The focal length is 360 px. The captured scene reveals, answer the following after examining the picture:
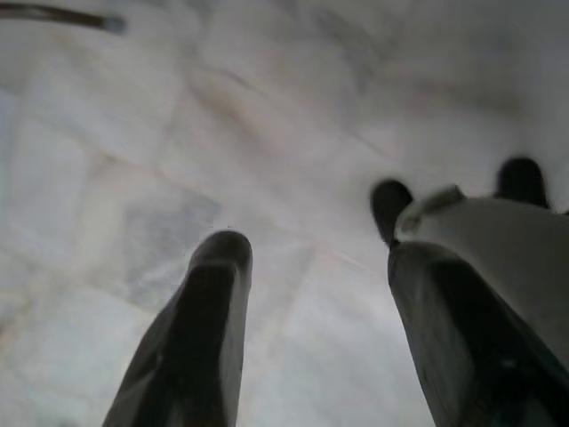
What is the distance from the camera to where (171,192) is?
64.7 centimetres

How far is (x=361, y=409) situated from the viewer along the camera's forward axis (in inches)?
26.12

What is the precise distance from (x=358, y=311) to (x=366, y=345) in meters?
0.066

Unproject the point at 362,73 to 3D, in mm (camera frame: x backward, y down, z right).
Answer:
(-585, -224, 121)

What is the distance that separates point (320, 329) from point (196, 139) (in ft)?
1.335

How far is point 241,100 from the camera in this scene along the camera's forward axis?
0.612 metres

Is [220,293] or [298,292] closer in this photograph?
[220,293]

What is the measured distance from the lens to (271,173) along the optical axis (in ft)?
2.043

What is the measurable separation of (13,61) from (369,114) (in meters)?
0.763

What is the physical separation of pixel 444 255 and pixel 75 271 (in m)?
0.773

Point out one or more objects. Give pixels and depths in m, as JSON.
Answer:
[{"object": "pale tiled floor", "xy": [179, 133], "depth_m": 0.632}]

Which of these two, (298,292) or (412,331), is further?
(298,292)

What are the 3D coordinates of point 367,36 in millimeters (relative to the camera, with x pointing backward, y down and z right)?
(-575, -281, 128)

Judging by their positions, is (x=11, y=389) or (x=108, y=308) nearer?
(x=108, y=308)

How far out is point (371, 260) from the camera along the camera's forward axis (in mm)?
623

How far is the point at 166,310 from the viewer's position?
66 mm

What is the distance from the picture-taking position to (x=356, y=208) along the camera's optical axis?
0.615m

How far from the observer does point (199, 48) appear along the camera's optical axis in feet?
1.997
